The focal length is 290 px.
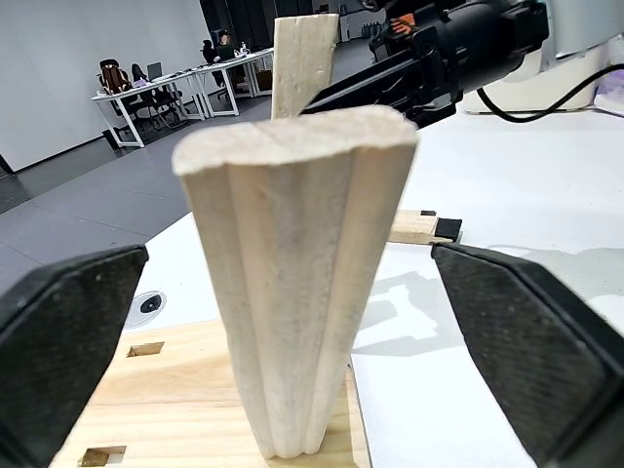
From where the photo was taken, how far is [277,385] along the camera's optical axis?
13.4 centimetres

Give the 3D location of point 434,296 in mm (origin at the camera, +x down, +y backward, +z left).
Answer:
(53, -305, -130)

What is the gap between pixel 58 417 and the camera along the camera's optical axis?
63mm

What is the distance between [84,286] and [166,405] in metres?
0.21

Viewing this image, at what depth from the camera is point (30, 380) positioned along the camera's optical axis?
5.7 centimetres

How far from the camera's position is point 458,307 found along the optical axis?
0.08 metres

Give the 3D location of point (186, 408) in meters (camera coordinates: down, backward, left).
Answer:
(0.126, -0.230, 0.095)

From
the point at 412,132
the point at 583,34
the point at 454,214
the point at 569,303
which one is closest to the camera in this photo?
the point at 569,303

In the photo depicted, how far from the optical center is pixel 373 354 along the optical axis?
0.873ft

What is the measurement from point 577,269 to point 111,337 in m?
0.39

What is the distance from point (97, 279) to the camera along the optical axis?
75 millimetres

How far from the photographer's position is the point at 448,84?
189 millimetres

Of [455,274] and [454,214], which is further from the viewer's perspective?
[454,214]

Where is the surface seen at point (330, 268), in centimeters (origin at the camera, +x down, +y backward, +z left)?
(0.7, -9.4, -0.7)

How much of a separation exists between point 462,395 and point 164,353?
0.26 meters

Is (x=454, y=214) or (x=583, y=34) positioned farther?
(x=454, y=214)

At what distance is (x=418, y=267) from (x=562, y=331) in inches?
12.05

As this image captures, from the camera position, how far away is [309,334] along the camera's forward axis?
0.11m

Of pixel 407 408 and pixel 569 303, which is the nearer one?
pixel 569 303

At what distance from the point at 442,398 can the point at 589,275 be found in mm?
203

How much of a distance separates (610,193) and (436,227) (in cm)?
24.3

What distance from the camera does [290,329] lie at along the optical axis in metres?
0.11

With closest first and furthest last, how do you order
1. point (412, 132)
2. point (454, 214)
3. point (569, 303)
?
point (569, 303) → point (412, 132) → point (454, 214)
